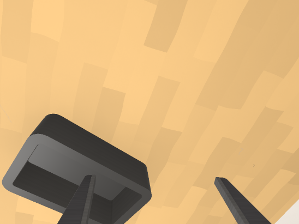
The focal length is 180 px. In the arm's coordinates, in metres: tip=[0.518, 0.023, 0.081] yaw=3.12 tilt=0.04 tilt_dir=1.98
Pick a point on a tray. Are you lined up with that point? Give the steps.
Tray: pixel (65, 174)
Where the gripper would land: (149, 151)
Error right in the image ~ -0.066 m
Error up in the image ~ -0.021 m
Image right, in the arm's axes = (cos(yaw), sin(yaw)) = (cos(3.12), sin(3.12)) = (-1.000, 0.022)
Image up, in the arm's axes = (-sin(yaw), cos(yaw)) = (-0.022, -1.000)
Move = error right * image right + error up * image up = -0.066 * (-1.000, 0.022) + (-0.021) * (-0.022, -1.000) = (0.066, 0.020) m
Goal = tip + move = (0.518, 0.023) + (0.066, 0.020) = (0.584, 0.043) m
Length of the move = sqrt(0.066**2 + 0.020**2) = 0.069 m
Lined up (within 0.02 m)? 0.069 >= 0.02, so no
